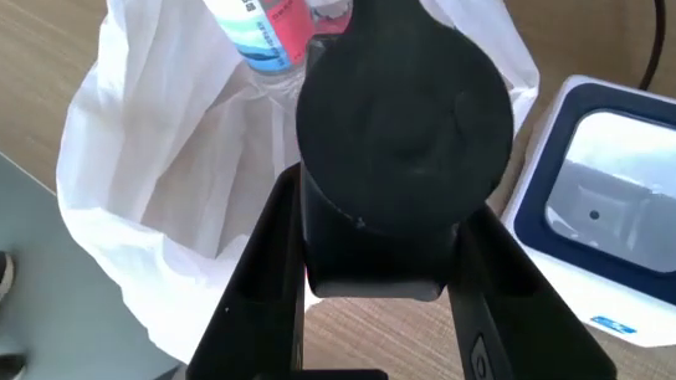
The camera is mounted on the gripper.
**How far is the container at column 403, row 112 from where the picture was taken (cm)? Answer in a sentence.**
The camera is separated from the container at column 403, row 112 by 6.7 centimeters.

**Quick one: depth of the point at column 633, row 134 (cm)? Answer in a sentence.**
The camera is separated from the point at column 633, row 134 by 19.9 centimeters.

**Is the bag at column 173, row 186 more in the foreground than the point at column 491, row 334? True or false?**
false

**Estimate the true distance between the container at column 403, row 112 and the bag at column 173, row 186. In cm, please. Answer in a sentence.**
The straight-line distance between the container at column 403, row 112 and the bag at column 173, row 186 is 28.1 centimeters.

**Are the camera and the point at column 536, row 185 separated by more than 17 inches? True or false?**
false

